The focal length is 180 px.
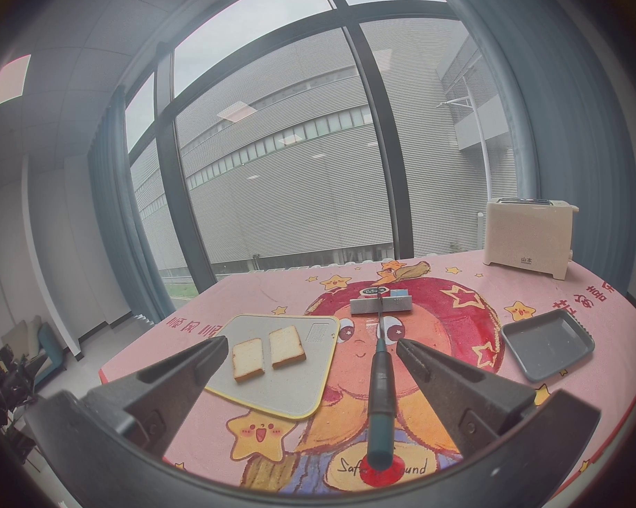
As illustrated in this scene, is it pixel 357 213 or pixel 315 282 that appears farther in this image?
pixel 357 213

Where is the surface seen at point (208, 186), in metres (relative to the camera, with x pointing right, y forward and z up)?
(-0.778, 1.121, 0.484)

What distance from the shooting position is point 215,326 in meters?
0.374

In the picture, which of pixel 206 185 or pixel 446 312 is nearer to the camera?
pixel 446 312

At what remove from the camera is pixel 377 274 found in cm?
47.6

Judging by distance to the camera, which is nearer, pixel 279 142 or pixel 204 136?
pixel 279 142

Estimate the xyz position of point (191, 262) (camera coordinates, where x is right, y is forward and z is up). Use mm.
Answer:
(-978, 1221, -66)

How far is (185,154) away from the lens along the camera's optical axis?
1082mm

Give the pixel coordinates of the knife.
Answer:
[381,388]

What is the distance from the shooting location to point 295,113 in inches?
32.28

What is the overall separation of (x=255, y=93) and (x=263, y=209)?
729 mm

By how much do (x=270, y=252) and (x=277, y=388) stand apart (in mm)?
1011

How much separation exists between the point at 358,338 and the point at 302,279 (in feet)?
0.980

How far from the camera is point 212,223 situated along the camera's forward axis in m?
1.225

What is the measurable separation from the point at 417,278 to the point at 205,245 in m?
1.484

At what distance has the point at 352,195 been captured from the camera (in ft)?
2.974

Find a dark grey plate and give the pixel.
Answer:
(547, 343)

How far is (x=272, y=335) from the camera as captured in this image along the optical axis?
0.993 ft

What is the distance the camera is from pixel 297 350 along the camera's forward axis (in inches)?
10.05
